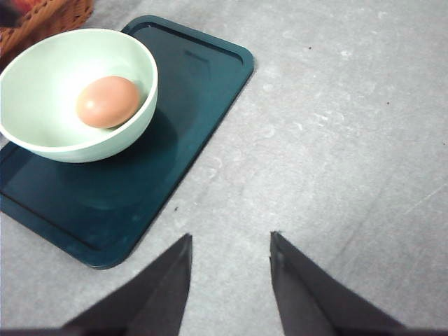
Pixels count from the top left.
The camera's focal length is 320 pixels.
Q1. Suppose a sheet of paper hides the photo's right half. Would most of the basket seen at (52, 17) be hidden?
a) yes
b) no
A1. b

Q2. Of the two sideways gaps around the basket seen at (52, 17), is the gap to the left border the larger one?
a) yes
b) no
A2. b

